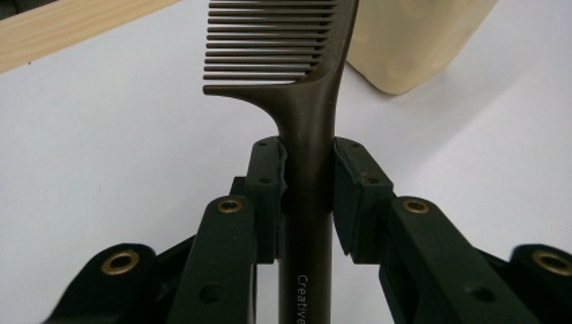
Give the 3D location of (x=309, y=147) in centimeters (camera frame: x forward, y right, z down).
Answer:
(9.6, 0.8, -0.5)

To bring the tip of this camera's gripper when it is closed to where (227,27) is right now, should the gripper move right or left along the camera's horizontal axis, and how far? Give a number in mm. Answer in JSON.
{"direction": "left", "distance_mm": 27}

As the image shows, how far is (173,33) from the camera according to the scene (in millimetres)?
255

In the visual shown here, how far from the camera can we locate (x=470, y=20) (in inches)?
7.31

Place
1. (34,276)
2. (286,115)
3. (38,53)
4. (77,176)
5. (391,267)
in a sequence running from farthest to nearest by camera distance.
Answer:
1. (38,53)
2. (77,176)
3. (34,276)
4. (286,115)
5. (391,267)

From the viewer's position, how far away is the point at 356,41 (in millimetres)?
220

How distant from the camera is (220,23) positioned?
87 millimetres

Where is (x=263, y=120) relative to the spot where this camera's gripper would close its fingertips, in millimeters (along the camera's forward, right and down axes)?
(107, -27, -33)

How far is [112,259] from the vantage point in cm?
6.0

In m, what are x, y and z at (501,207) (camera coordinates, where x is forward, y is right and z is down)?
(0.197, 0.146, 0.030)

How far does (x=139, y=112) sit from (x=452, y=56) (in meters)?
0.241

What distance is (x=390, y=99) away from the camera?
23.4cm

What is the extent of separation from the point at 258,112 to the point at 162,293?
0.562 ft

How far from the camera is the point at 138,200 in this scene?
0.185 meters

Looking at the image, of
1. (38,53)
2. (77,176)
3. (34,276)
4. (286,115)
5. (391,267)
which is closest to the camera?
(391,267)

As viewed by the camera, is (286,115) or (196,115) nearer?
(286,115)

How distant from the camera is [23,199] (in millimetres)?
181

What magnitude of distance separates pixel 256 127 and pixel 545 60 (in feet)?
0.892

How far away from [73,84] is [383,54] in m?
0.234

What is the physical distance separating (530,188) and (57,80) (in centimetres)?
36.0

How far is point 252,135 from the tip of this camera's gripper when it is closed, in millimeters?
108

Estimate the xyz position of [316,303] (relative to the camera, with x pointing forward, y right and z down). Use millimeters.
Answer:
(97, 10, 47)

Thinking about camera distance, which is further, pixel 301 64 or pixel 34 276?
pixel 34 276

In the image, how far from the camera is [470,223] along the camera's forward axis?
0.190 metres

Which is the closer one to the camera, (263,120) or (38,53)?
(263,120)

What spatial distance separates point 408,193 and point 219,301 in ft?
0.580

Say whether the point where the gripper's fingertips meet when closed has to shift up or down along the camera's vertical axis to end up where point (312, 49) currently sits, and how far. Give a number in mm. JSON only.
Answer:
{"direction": "up", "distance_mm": 38}
